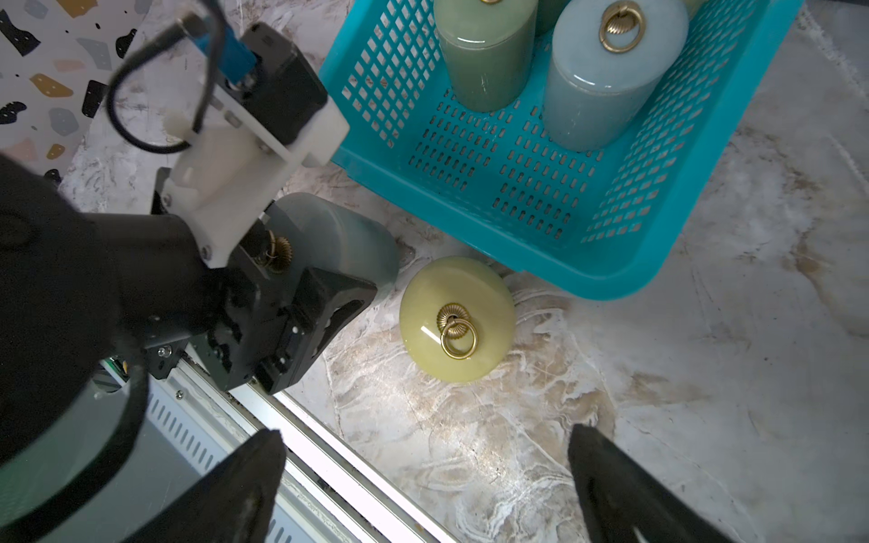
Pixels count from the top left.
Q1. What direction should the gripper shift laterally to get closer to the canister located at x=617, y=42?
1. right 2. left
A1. 1. right

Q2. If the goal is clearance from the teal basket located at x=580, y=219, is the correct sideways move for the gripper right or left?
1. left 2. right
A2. 1. left

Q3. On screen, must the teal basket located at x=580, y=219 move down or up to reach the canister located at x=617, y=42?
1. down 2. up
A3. 2. up

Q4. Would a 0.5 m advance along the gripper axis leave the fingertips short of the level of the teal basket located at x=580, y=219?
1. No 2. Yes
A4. 1. No

